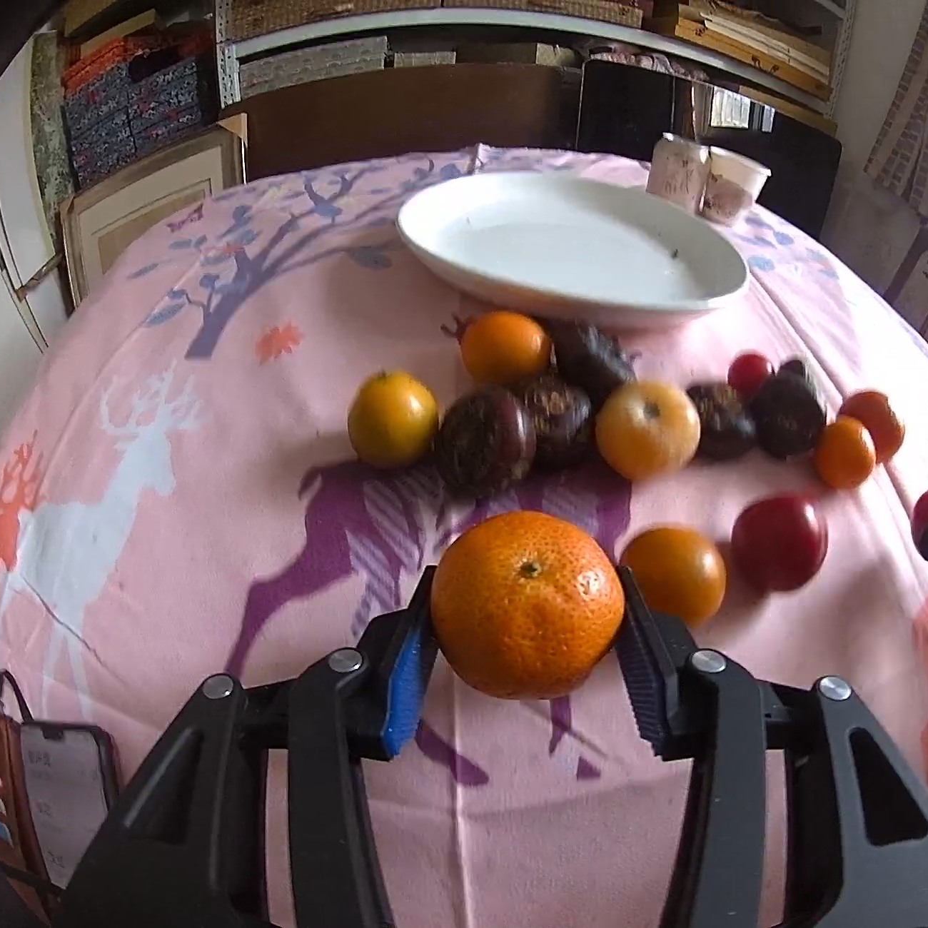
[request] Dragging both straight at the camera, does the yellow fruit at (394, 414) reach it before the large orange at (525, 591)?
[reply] No.
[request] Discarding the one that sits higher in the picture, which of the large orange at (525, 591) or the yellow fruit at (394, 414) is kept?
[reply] The large orange.
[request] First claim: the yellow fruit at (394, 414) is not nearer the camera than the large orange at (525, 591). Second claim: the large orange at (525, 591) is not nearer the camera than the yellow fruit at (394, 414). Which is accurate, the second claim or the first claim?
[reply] The first claim.
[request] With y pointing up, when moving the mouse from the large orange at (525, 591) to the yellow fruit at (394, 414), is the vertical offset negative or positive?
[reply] Positive.
